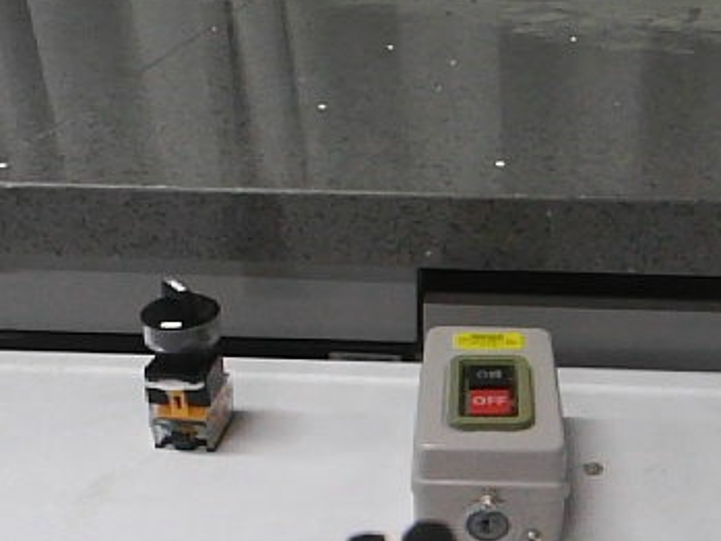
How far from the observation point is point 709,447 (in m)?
0.454

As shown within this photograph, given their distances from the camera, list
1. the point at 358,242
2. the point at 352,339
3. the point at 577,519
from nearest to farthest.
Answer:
the point at 577,519 < the point at 358,242 < the point at 352,339

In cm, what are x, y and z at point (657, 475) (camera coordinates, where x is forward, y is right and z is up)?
(43.4, 12.9, -8.9)

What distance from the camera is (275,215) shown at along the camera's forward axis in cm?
50.3

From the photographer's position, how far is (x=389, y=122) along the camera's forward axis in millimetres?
615

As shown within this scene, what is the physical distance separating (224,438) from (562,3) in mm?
678

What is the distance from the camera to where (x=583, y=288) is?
51.4 centimetres

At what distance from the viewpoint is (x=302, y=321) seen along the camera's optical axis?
1.775 ft

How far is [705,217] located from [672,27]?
17.79 inches

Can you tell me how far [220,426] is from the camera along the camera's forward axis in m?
0.469

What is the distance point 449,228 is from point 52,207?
198 millimetres

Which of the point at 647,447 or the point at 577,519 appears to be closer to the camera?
the point at 577,519

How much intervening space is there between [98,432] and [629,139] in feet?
1.065

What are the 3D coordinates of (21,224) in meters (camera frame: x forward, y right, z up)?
(0.523, -0.171, 0.023)

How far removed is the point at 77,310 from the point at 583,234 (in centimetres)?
27.1

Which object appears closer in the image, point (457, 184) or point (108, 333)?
point (457, 184)

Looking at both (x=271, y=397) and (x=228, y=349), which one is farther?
(x=228, y=349)

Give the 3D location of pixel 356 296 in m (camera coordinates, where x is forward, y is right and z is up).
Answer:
(0.530, -0.002, -0.014)

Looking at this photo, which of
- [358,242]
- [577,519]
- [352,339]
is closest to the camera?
[577,519]

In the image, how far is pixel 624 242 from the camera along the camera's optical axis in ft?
1.587

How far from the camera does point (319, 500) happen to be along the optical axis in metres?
0.428

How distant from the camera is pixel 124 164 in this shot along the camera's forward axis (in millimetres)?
546

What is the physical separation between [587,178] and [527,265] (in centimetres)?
5.4
